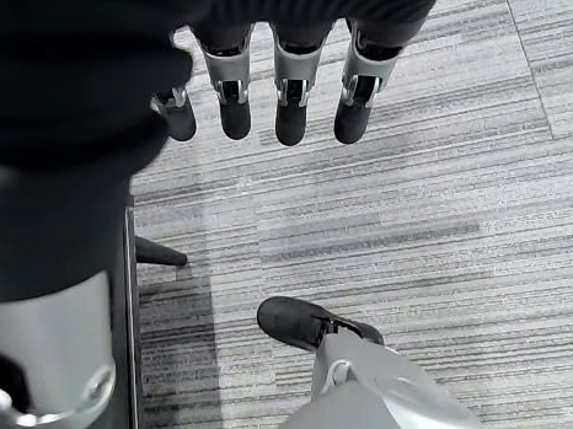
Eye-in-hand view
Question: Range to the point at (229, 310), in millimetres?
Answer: Approx. 586 millimetres

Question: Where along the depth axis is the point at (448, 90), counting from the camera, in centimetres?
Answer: Approx. 62.7 centimetres

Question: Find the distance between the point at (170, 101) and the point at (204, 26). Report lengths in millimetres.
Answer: Approx. 41 millimetres

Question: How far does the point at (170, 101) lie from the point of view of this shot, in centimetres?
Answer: Approx. 13.9 centimetres

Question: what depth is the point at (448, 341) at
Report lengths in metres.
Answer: Approx. 0.539 metres

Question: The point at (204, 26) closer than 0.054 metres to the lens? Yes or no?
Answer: No

